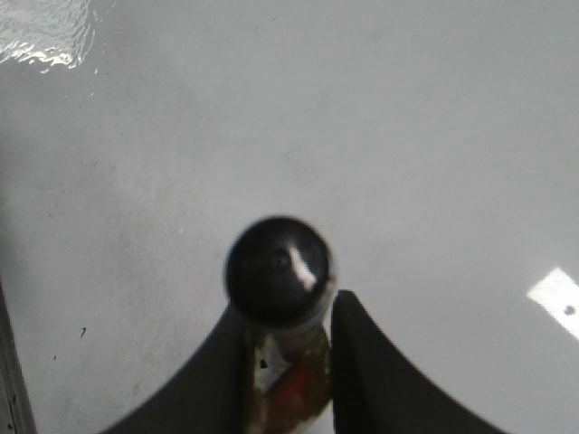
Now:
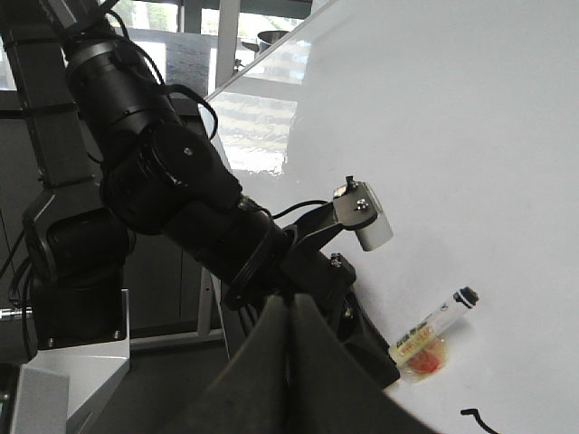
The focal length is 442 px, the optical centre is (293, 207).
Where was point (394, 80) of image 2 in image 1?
out of view
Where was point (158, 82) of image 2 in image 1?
moved
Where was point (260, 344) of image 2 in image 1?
on the gripper
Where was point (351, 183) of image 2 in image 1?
moved
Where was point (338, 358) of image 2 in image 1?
on the gripper
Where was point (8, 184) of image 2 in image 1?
out of view
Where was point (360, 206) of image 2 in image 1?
moved
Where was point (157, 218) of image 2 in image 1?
moved
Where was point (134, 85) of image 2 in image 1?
out of view
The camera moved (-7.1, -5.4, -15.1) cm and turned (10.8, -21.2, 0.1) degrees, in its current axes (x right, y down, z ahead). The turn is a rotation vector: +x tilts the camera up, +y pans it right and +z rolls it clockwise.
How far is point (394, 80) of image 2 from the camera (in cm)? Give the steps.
In image 1: out of view, so can't triangulate
Depth ≈ 59.9 cm
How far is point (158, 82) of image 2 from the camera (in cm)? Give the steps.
In image 1: it moved, so can't triangulate
Depth ≈ 30.6 cm
